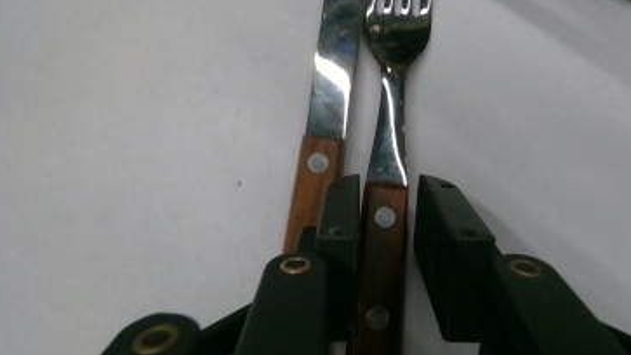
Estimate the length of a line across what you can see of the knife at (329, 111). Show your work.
True size ≈ 1.3 cm
Edge pixels: (309, 108), (347, 114)
Apparent size = sqrt((347 - 309)^2 + (114 - 108)^2) = 38 px
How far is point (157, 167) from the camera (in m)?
0.12
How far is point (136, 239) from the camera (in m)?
0.12
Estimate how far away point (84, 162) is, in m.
0.12
